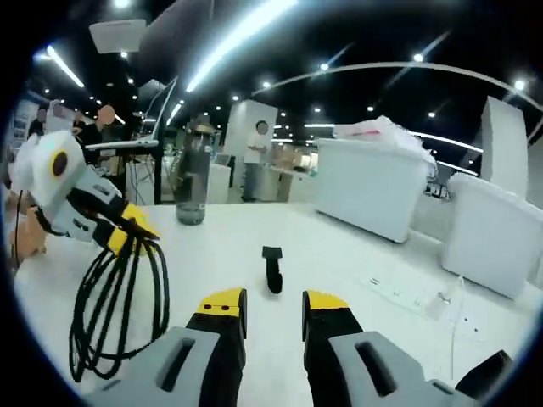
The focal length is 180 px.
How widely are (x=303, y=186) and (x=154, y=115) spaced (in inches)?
99.02

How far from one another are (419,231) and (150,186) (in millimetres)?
2143

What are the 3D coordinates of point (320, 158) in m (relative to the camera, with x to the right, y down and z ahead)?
(0.149, -0.168, 0.629)

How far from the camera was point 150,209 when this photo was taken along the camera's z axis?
1.288 feet

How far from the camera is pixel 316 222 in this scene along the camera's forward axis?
558mm

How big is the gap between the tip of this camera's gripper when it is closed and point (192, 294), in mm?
135

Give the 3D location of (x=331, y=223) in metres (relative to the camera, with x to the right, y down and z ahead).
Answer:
(0.170, 0.064, 0.571)

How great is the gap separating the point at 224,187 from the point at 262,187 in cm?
177.7

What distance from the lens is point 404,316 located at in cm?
16.8

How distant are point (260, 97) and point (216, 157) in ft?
8.129

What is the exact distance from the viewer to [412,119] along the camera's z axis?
3108 millimetres

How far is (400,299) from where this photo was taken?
0.678 ft

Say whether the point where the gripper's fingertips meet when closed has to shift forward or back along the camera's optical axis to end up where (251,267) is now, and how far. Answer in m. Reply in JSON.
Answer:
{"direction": "forward", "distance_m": 0.136}

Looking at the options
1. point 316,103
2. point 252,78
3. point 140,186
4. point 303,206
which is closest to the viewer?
point 303,206

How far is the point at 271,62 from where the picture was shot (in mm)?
2699

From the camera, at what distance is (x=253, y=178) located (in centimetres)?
399.6

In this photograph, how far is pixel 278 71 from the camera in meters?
3.009

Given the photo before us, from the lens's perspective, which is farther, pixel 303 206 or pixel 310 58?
pixel 310 58

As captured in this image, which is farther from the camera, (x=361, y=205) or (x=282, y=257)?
(x=361, y=205)

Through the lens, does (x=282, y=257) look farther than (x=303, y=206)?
No

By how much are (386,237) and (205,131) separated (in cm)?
56.2

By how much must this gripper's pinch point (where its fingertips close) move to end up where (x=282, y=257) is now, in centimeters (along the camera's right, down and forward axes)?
(-0.5, 4.0, 18.5)

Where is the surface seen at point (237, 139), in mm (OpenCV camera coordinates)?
(-1125, -1753, 4564)

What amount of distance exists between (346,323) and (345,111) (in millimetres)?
5225

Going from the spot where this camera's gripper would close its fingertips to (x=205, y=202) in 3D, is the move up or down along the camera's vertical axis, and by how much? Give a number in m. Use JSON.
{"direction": "up", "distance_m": 0.060}

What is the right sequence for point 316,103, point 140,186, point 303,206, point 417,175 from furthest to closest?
point 316,103 > point 140,186 > point 303,206 > point 417,175

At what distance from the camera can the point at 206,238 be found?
1.067ft
